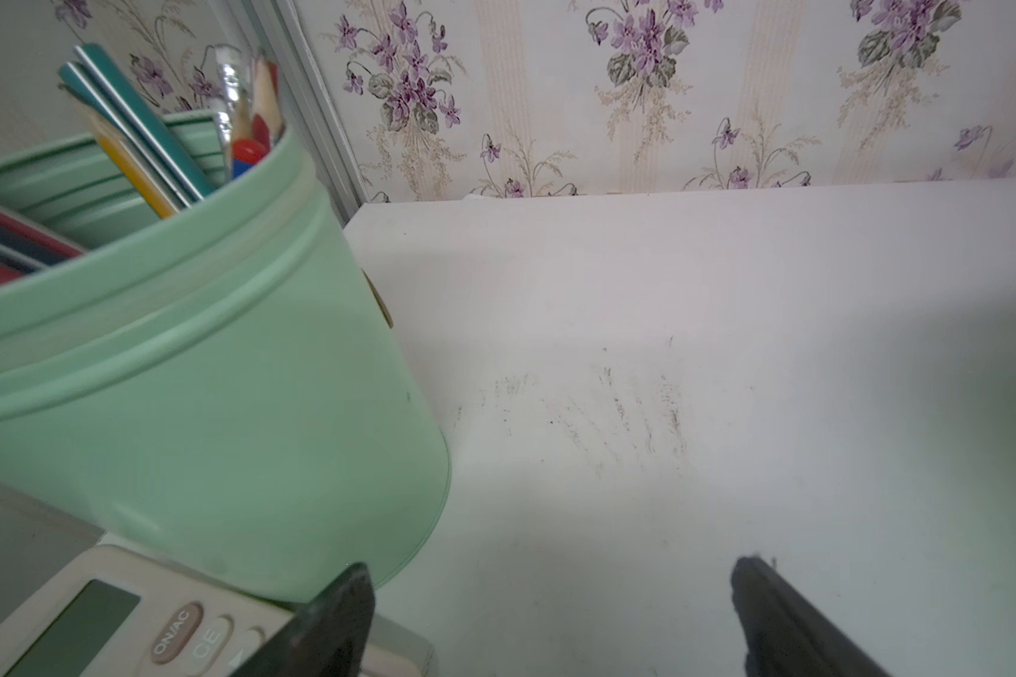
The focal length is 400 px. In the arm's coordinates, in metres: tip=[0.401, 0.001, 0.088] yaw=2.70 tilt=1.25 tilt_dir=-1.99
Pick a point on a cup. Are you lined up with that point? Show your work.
Cup: pixel (210, 400)
Where the gripper would land if lowered vertically: (571, 654)
Gap right in the picture ≈ -0.083 m
Gap up in the picture ≈ 0.030 m
Picture right, in the arm's axes = (cos(yaw), sin(yaw)) = (cos(2.70), sin(2.70)) = (-0.904, 0.427)
Picture up, in the arm's axes = (-sin(yaw), cos(yaw)) = (-0.427, -0.904)
Move = gap right · picture right + gap up · picture up = -0.083 · (-0.904, 0.427) + 0.030 · (-0.427, -0.904) = (0.062, -0.063) m
Target = tip + move = (0.401, 0.001) + (0.062, -0.063) = (0.463, -0.062) m
Length of the move = √(0.062² + (-0.063)²) = 0.088 m
Lined up (within 0.02 m)? 0.088 ≥ 0.02, so no
